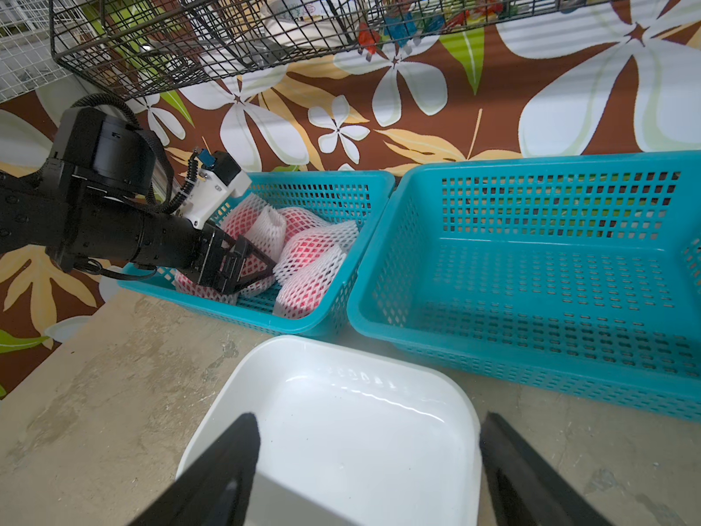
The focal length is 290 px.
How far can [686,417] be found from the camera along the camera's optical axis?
0.223m

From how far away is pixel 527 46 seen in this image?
0.955 ft

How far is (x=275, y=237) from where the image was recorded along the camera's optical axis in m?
0.458

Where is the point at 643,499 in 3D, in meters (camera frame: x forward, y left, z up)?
(0.210, -0.223, -0.167)

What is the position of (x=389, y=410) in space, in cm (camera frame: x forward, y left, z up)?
(30.2, -4.1, -14.1)

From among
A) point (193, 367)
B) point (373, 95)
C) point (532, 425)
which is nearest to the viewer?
point (532, 425)

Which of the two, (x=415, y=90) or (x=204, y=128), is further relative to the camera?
(x=204, y=128)

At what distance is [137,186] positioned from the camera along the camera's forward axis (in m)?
0.294

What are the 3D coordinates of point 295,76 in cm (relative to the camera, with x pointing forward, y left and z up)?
(42.1, 7.6, 24.4)

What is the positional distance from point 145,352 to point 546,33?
2.095 feet

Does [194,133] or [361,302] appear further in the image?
[194,133]

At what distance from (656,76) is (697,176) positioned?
106mm

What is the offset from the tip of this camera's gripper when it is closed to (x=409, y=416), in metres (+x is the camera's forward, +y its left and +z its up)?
(0.197, -0.054, -0.092)

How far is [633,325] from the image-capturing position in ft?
0.946

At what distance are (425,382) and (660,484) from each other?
0.619 ft

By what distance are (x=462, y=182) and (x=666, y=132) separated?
0.206 meters

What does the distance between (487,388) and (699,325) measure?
213 millimetres

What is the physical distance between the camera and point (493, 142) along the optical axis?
36.7 centimetres

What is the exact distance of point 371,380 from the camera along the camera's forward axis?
0.931 ft

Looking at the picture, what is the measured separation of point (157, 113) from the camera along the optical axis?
1.942 ft

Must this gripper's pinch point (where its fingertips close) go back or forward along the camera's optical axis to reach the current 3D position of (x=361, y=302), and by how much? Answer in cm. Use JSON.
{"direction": "forward", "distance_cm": 18.6}

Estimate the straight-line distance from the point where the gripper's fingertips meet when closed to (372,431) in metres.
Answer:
0.229

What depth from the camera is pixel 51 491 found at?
36.4 cm

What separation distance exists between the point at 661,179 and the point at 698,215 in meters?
0.050

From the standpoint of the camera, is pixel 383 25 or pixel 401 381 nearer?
pixel 383 25

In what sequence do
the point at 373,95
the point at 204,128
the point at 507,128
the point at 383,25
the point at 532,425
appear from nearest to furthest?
the point at 383,25 < the point at 532,425 < the point at 507,128 < the point at 373,95 < the point at 204,128

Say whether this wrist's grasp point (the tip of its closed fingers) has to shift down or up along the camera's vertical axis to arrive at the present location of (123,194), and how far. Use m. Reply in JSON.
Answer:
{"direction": "up", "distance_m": 0.110}
